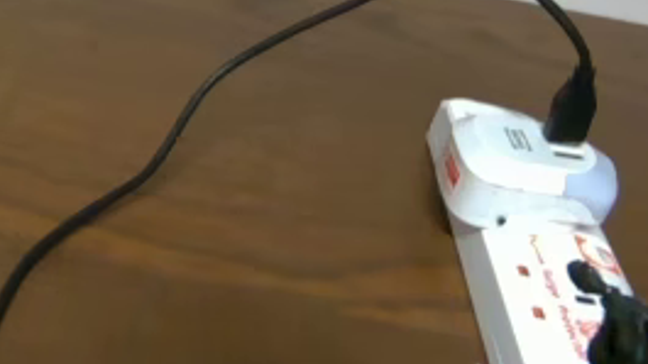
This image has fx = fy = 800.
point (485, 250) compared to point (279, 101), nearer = point (485, 250)
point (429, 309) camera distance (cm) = 35
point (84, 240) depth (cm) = 33
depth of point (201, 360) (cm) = 30
